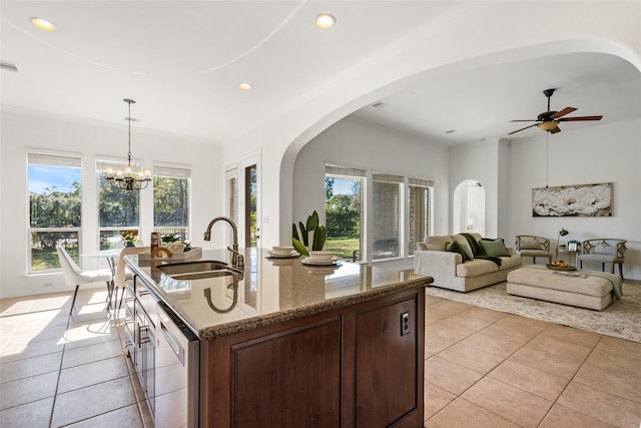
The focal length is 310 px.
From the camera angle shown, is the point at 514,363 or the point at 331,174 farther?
the point at 331,174

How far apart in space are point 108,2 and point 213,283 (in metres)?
2.29

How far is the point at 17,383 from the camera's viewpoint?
88.1 inches

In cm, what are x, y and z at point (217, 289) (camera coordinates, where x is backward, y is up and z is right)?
(-138, -34, -46)

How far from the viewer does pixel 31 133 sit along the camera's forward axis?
4621 millimetres

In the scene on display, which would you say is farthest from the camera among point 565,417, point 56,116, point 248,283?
point 56,116

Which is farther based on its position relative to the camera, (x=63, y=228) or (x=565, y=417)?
(x=63, y=228)

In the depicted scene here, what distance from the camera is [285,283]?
1496 millimetres

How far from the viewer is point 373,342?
55.6 inches

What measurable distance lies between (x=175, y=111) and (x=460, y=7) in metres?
3.94

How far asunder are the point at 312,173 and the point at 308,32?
8.66 ft

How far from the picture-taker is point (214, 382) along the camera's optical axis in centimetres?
95

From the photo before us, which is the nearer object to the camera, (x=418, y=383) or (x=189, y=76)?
(x=418, y=383)

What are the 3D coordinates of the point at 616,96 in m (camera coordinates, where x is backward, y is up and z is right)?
(-4.53, 1.72, 4.35)

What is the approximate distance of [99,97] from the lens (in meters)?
4.06

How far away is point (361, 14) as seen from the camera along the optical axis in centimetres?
244

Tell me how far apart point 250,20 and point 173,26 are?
0.66 m

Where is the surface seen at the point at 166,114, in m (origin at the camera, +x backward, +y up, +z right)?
(-4.73, 1.52, -2.36)

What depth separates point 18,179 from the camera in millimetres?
4531

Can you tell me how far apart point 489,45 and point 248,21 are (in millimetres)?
1869

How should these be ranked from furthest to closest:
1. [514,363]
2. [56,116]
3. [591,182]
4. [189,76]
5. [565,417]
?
[591,182] > [56,116] > [189,76] > [514,363] > [565,417]

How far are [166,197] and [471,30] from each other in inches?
214

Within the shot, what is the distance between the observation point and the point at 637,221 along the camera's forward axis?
5.68 metres
